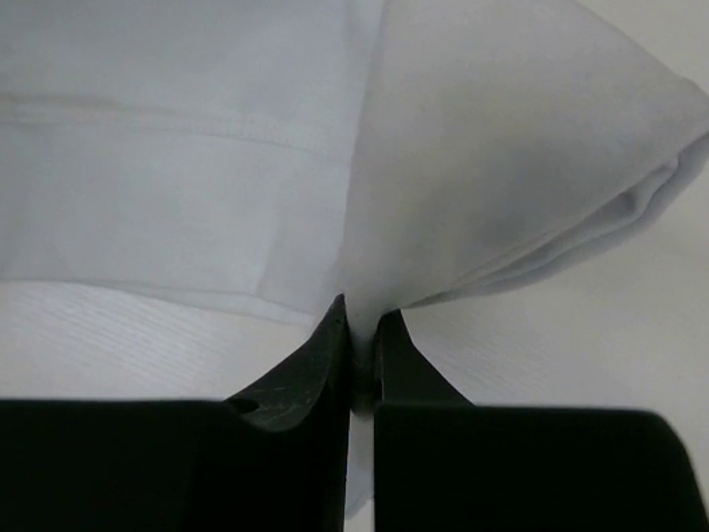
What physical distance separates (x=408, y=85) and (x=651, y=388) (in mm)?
205

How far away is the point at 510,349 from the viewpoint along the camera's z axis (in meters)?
0.266

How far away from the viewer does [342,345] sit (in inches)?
4.26

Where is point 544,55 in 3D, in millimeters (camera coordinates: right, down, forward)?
(85, -94, 225)

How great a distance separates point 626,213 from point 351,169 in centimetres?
13.3

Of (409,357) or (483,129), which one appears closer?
(409,357)

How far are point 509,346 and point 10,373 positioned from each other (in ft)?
0.785

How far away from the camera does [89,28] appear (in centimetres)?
22.5

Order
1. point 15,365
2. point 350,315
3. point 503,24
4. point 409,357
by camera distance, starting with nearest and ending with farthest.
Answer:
1. point 409,357
2. point 350,315
3. point 503,24
4. point 15,365

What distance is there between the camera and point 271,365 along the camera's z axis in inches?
10.28

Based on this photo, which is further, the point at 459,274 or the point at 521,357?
the point at 521,357

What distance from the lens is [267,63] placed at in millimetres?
231

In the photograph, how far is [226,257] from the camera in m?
0.249

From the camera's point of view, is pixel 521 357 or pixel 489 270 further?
pixel 521 357

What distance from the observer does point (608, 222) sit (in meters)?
0.244

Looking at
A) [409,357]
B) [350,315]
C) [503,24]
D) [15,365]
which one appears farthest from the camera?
[15,365]

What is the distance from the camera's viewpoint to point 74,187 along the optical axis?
0.786 ft

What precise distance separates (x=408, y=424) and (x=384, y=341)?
0.242 ft

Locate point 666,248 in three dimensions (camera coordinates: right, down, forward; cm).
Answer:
(16.0, -0.9, 25.9)

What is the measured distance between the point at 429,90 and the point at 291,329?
12.8cm

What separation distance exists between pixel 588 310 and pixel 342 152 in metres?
0.148

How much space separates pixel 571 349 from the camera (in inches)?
10.55

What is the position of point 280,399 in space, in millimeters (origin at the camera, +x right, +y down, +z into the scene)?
(-11, 20, 80)
